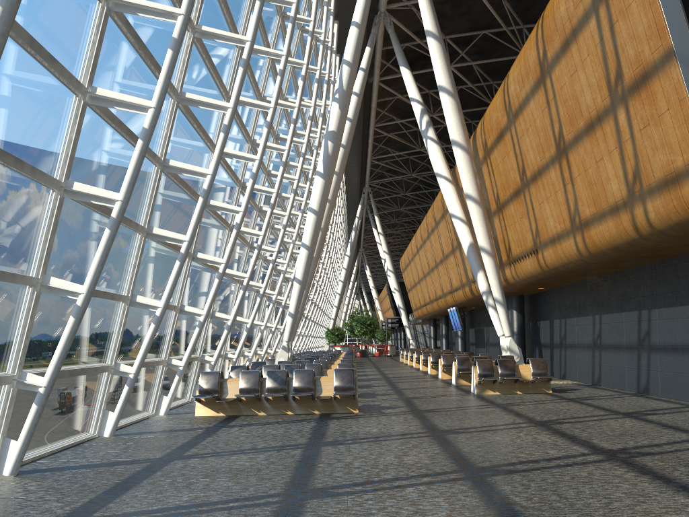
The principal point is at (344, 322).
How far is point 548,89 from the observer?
40.7ft

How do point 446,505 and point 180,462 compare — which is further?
point 180,462

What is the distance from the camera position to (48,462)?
24.1 ft

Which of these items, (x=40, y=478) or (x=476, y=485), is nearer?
(x=476, y=485)

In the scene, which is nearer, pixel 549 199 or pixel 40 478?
pixel 40 478

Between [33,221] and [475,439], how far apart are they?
6186mm

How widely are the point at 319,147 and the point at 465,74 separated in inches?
523

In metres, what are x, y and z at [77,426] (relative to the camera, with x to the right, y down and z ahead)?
(-3.94, 1.53, 8.77)

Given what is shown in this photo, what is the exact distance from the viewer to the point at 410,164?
165 feet

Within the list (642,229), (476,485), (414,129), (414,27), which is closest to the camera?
(476,485)

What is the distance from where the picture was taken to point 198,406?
38.9 ft

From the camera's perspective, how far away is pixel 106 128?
7589mm

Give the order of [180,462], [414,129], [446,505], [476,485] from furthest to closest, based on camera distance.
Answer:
[414,129] → [180,462] → [476,485] → [446,505]

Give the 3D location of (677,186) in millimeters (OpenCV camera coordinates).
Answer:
(5025, -2061, 8941)

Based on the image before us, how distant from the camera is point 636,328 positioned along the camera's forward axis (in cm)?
1433

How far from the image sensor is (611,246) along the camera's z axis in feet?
38.6

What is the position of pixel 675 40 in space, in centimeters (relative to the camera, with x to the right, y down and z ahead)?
(460, -391, 823)

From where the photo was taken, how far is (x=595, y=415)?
1048 cm

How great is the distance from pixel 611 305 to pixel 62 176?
13.6 meters

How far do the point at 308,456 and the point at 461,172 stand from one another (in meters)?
13.5

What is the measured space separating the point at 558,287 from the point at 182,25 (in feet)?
51.5

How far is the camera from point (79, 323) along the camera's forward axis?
6707 mm

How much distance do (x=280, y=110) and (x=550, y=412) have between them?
11910mm
